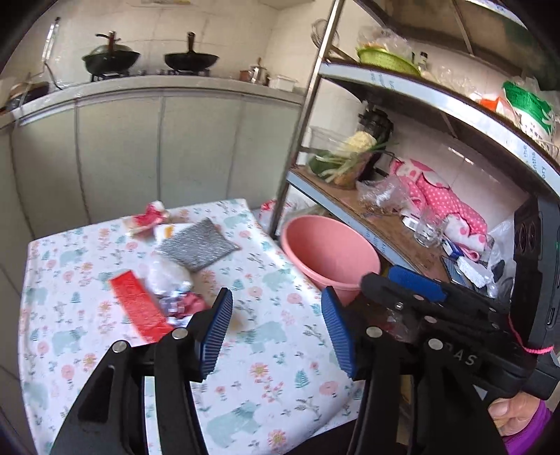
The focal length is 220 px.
Give the depth of the silver striped pouch at column 198, row 247 relative to the camera.
35.4 cm
The red-white wrapper at column 149, row 221 is it farther from camera than the floral-cloth table at column 273, row 350? Reply YES or NO.
YES
the white plastic wad at column 168, row 273 or the pink bucket at column 329, row 256 nearer to camera
the white plastic wad
Say the depth of the flat red box at column 140, row 308.
21.8 cm
If I drew a straight line from the flat red box at column 140, row 308 to the silver striped pouch at column 198, row 247, how long would it be?
15.7 cm
What distance separates the metal shelf rack at column 403, row 245 from the camera?
46.9 cm
Has the point at column 234, row 92 got more than 200 cm of space between it and the camera? Reply YES or NO.
NO
